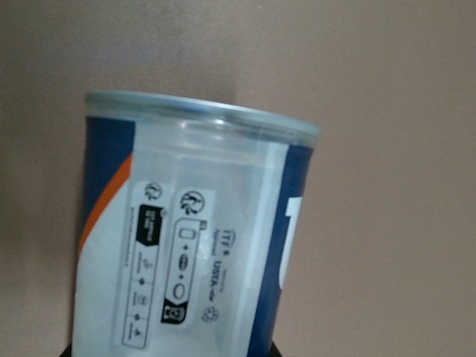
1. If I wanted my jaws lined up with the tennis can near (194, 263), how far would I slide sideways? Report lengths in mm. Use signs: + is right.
10
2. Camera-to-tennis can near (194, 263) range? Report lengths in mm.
92
